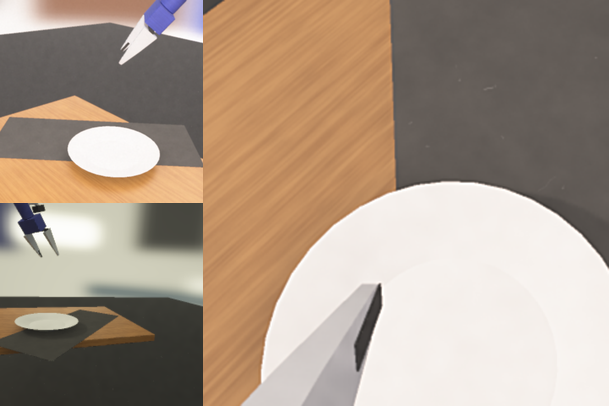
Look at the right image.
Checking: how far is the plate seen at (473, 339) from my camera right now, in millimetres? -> 431mm
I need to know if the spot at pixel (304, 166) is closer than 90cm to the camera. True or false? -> True
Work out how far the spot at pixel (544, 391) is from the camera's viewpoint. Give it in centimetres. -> 41.8cm
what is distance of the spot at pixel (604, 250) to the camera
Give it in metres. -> 0.453m
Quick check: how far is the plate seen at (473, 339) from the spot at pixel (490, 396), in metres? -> 0.041m
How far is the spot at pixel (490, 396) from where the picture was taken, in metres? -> 0.419m
